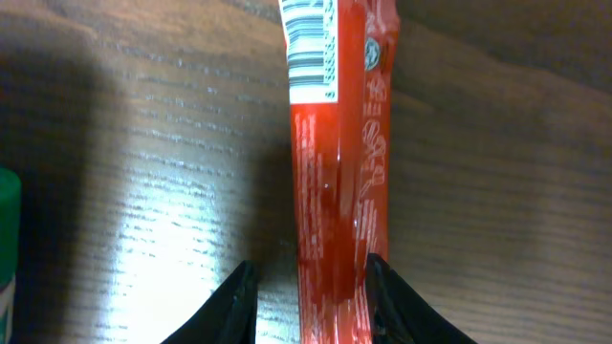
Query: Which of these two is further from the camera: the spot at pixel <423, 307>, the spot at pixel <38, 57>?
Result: spot at pixel <38, 57>
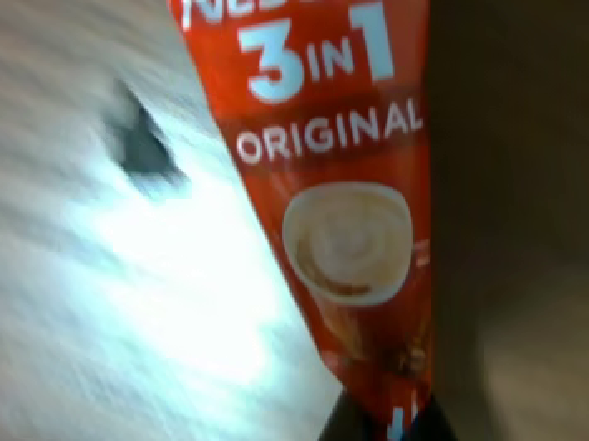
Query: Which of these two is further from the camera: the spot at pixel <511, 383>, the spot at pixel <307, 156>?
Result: spot at pixel <511, 383>
